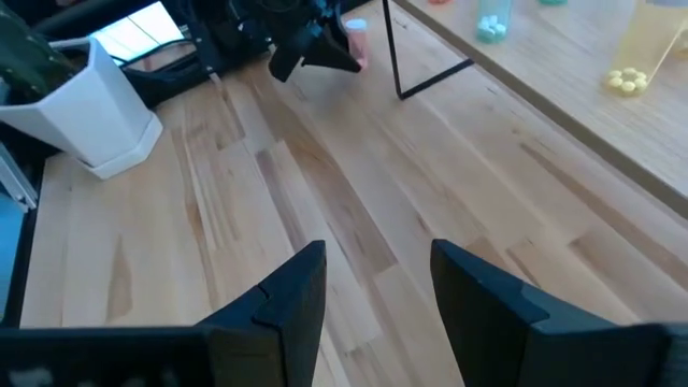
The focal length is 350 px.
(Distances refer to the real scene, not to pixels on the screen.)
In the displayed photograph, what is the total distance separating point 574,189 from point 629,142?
0.166m

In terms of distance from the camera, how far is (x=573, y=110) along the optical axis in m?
0.208

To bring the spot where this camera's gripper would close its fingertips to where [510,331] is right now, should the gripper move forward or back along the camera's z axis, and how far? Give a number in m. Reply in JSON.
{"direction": "back", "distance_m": 0.046}

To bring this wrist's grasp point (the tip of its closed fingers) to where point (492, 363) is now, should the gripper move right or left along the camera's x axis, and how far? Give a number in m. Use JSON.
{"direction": "right", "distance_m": 0.018}

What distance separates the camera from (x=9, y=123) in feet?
1.355

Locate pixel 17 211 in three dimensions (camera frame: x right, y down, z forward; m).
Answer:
(-0.485, 0.026, 0.501)

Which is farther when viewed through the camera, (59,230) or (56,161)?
(56,161)

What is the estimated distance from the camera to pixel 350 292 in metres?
0.328

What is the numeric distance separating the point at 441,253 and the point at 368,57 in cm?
48.9

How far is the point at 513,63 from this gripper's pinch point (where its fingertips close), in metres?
0.200

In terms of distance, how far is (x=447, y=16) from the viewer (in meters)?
0.289

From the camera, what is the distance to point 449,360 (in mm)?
279

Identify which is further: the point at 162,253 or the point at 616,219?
the point at 162,253

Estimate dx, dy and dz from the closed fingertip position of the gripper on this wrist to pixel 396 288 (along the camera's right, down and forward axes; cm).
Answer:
(3.2, 6.9, 21.2)

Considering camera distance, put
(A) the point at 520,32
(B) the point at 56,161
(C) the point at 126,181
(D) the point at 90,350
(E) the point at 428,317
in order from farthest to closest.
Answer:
(B) the point at 56,161 → (C) the point at 126,181 → (E) the point at 428,317 → (A) the point at 520,32 → (D) the point at 90,350

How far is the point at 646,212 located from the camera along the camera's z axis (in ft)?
1.020

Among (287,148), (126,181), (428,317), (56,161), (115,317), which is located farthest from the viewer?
(56,161)

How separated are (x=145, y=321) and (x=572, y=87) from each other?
42.9 cm

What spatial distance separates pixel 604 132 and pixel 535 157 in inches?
7.13

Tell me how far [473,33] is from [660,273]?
9.70 inches

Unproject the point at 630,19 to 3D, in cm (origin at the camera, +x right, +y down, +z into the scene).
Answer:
(18.6, -11.6, 23.0)

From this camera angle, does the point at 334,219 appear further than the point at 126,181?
No

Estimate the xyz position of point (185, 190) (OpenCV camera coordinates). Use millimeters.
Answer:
(-216, -4, 453)

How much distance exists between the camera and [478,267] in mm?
83

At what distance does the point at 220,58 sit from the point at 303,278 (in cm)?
59.0

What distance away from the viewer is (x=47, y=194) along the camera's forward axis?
0.511 meters

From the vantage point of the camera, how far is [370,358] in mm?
293
